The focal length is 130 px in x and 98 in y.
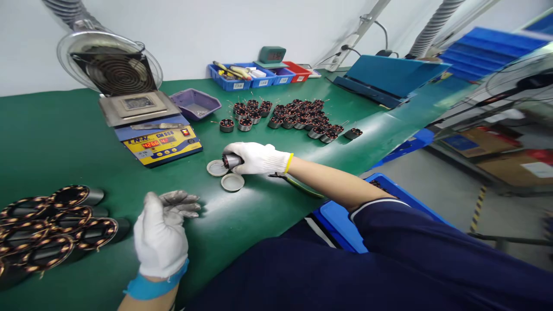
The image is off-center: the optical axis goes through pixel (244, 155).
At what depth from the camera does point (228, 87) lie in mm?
576

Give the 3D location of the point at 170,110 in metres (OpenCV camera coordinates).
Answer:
(-0.177, -0.144, 0.322)

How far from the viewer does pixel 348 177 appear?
23.3cm

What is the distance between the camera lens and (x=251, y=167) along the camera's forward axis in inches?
10.32

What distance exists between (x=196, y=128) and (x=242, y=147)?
26.9cm

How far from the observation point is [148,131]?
284mm

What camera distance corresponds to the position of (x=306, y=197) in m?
0.322

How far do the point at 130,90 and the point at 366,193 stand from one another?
0.585 metres

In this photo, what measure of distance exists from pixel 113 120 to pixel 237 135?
0.313 metres

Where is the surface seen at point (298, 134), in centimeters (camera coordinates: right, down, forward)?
(19.7, -9.9, 49.2)

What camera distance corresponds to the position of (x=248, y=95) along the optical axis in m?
0.642

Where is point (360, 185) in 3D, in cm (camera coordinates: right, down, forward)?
(20.0, 6.9, 23.3)

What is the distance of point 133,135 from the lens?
0.272 metres

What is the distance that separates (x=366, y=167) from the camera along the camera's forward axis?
417 mm

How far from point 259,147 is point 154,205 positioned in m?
0.205

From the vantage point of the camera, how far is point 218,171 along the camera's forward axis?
1.096 ft

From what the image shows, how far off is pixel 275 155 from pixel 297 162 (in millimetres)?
43
